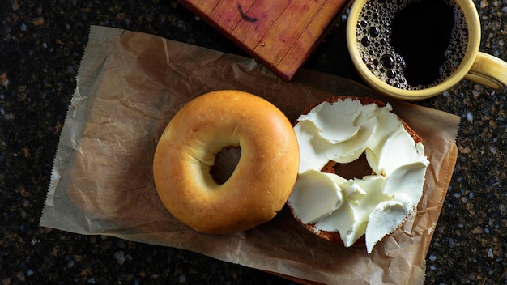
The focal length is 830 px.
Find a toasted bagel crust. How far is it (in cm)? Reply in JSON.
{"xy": [331, 169], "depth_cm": 57.2}
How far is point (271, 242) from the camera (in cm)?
57.3
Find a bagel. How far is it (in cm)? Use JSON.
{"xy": [355, 171], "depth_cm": 57.7}
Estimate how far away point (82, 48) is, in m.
0.59
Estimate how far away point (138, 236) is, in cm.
57.6
